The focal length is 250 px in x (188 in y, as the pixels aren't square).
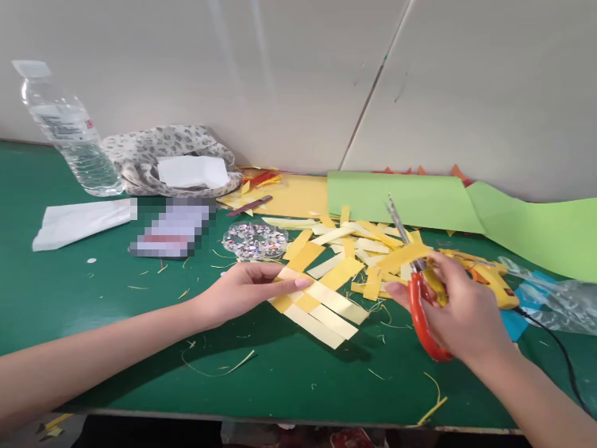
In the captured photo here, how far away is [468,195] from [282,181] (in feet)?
1.334

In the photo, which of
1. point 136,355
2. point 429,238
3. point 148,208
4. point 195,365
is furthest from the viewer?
point 429,238

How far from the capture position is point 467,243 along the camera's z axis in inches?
18.76

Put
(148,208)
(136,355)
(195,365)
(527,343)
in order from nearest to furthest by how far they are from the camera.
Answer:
1. (136,355)
2. (195,365)
3. (527,343)
4. (148,208)

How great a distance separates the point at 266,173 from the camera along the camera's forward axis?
587 millimetres

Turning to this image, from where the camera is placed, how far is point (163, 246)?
0.338 metres

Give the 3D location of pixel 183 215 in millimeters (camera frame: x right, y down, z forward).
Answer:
(-192, -19, 411)

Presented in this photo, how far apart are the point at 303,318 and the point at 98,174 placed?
1.491 feet

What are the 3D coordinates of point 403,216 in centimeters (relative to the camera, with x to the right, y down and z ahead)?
(20.7, -1.7, 50.8)

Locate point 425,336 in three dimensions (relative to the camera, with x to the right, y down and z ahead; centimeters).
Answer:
(10.1, 11.8, 19.0)

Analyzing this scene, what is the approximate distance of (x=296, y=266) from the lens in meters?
0.249

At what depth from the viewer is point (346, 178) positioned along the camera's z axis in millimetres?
598

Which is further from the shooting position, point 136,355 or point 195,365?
point 195,365

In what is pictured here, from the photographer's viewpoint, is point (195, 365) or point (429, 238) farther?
point (429, 238)

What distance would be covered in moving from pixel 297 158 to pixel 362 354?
0.548 meters

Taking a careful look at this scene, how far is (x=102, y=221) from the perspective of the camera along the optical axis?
0.378 meters

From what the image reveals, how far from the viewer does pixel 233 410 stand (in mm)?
197

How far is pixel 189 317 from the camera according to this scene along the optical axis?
207 mm

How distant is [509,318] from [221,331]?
378mm

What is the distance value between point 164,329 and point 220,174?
1.245 feet

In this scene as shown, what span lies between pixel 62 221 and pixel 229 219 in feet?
0.814

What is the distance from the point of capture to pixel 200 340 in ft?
0.793
